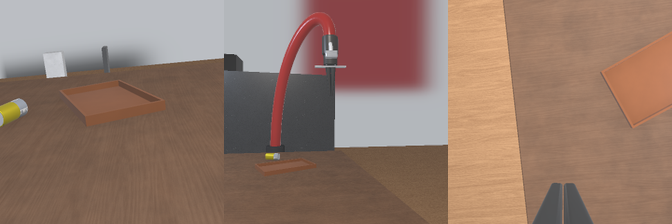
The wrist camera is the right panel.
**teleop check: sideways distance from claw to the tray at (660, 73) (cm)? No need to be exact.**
right by 16

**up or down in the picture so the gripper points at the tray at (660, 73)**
up

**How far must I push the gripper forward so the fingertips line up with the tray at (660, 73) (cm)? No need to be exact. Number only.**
25

